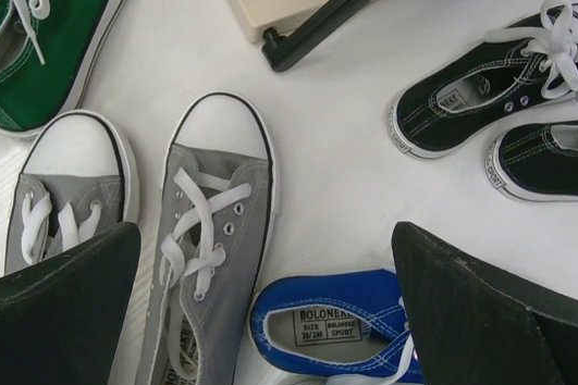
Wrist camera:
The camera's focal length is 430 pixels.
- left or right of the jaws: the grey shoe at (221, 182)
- The grey shoe at (221, 182) lies to the gripper's left.
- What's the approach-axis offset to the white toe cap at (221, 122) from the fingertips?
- The gripper's remaining advance to be level with the white toe cap at (221, 122) is 6.1 inches.
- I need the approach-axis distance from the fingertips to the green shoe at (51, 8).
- To be level with the green shoe at (51, 8), the gripper must still advance 8.7 inches.
